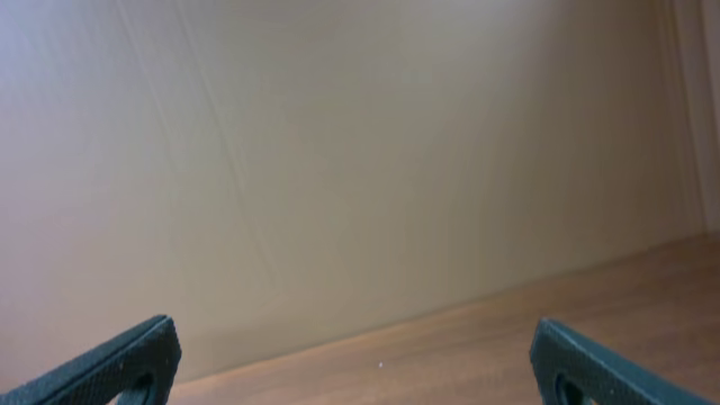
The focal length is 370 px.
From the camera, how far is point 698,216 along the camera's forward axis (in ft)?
1.964

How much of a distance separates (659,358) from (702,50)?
467mm

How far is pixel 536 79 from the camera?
1.864 ft

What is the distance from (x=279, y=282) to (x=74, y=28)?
536mm

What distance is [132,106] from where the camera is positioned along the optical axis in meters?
0.603

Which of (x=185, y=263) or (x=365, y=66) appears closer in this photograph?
(x=365, y=66)

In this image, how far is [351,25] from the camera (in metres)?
0.563

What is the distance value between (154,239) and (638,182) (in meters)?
0.832

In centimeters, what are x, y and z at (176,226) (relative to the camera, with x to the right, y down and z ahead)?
(-32.0, 4.5, 64.4)

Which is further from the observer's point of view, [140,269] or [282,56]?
[140,269]

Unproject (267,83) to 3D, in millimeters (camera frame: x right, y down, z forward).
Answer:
(-144, -189, 586)

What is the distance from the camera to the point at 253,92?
590 millimetres

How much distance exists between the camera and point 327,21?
0.564 meters

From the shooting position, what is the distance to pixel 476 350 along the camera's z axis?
1.694 ft

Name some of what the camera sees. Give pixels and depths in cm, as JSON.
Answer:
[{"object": "beige wall", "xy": [360, 146], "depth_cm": 60.1}]

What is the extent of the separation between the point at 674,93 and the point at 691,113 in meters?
0.042

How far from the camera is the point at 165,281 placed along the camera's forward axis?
0.668 m
